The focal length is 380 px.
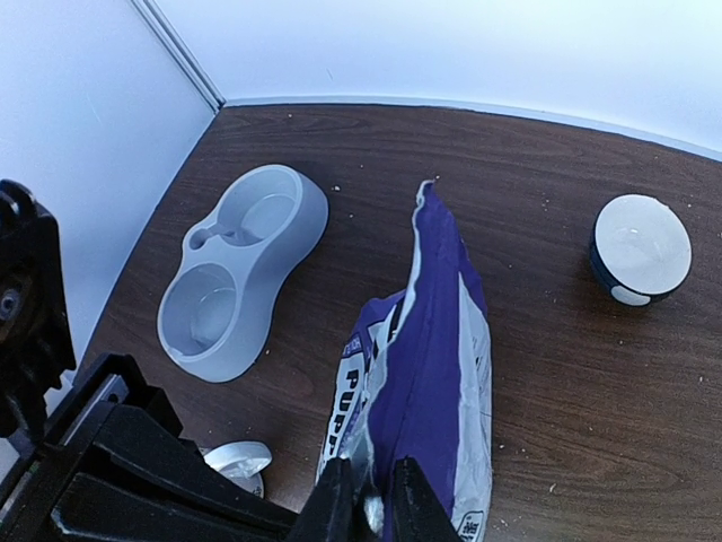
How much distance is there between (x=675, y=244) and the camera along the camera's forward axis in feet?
1.000

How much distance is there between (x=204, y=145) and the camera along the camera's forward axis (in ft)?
2.216

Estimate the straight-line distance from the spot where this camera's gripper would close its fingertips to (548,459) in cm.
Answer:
30.3

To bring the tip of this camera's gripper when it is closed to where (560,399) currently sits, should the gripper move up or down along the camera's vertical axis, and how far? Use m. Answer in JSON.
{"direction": "down", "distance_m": 0.073}

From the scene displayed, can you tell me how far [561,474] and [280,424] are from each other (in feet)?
0.984

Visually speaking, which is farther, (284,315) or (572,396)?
(284,315)

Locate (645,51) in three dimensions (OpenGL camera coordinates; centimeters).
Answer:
(34.5, 26.8, -33.1)

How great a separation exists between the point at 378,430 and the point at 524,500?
12.20 inches

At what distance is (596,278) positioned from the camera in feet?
1.110

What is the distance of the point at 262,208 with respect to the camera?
532mm

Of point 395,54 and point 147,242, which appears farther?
point 147,242

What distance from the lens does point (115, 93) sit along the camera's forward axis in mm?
541

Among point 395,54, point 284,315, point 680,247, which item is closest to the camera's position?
point 680,247

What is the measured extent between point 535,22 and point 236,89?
587 mm

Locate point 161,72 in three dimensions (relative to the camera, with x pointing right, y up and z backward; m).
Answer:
(-0.407, 0.389, -0.618)

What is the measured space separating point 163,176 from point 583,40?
0.762 meters

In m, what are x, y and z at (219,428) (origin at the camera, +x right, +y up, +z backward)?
(-0.178, -0.194, -0.414)

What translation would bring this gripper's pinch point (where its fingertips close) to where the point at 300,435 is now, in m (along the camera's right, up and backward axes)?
(-0.073, -0.126, -0.293)

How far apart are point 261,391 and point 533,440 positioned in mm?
302

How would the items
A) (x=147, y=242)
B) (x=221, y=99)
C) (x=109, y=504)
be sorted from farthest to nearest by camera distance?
(x=221, y=99) > (x=147, y=242) > (x=109, y=504)

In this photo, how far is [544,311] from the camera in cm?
37.0

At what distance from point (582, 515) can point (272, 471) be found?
0.326m

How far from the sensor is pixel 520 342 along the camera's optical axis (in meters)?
0.365

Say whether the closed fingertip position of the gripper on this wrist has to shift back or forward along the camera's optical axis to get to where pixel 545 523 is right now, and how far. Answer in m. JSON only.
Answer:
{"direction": "forward", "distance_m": 0.186}

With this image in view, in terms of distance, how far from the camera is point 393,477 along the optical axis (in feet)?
0.269

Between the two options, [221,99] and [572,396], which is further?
[221,99]

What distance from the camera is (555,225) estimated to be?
408mm
